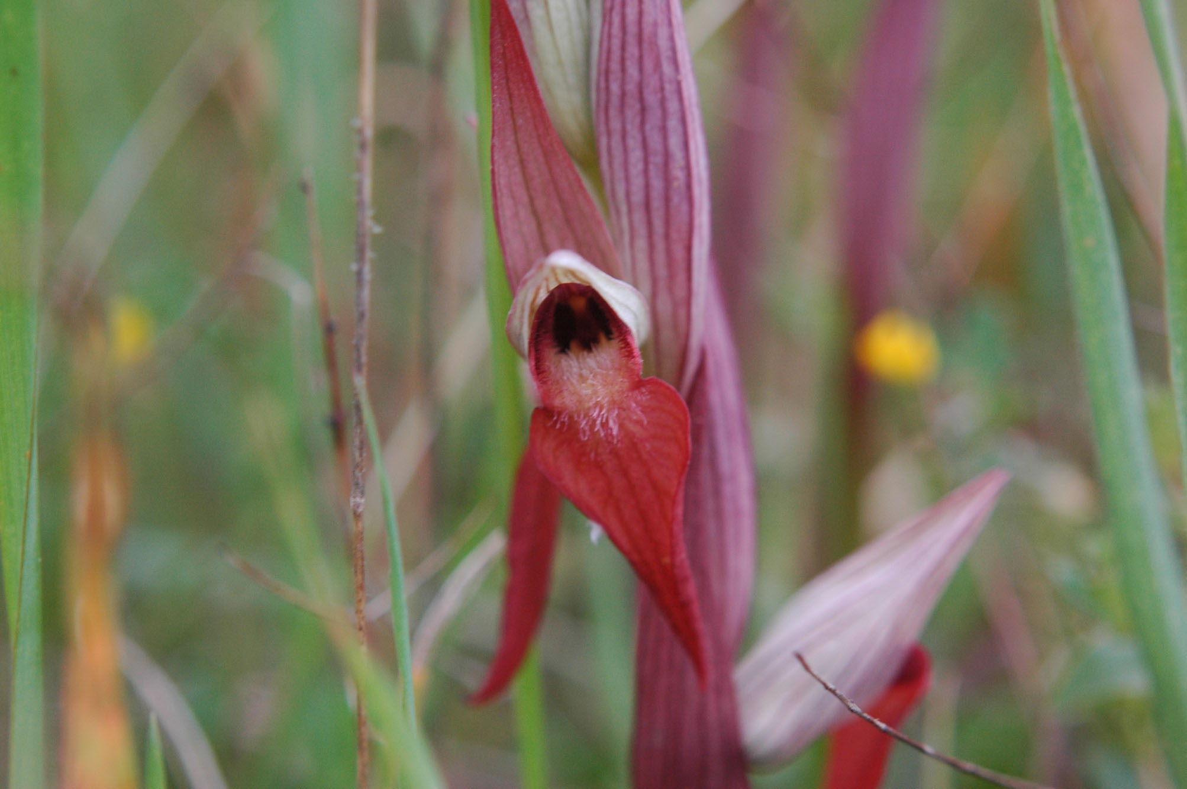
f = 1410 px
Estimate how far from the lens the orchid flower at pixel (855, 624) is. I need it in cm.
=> About 10.6 cm from the camera.
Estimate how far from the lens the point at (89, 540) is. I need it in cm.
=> About 12.9 cm from the camera.
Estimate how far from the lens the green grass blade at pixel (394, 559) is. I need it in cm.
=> About 8.9 cm from the camera.
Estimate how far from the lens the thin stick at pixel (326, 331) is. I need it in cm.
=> About 11.4 cm from the camera.
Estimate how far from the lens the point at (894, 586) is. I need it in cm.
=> About 10.5 cm from the camera.
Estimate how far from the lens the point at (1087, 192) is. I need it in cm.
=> About 9.8 cm from the camera.
